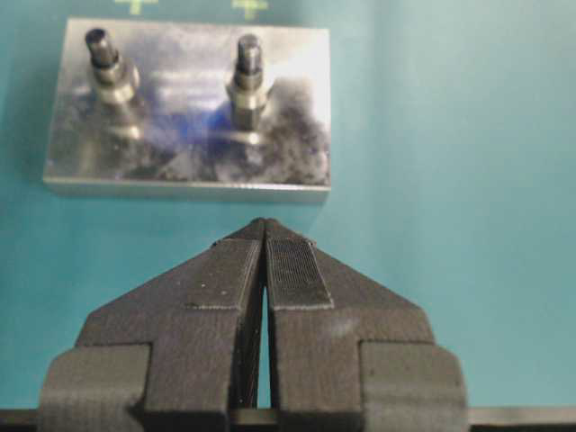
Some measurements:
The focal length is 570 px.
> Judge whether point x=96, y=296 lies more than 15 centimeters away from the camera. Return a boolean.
true
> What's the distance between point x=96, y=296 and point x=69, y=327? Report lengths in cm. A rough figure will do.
2 centimeters
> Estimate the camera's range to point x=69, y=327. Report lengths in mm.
294 millimeters
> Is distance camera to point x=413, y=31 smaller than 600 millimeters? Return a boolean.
true
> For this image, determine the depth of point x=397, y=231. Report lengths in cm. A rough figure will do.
32 centimeters
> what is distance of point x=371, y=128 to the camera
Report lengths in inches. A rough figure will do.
13 inches
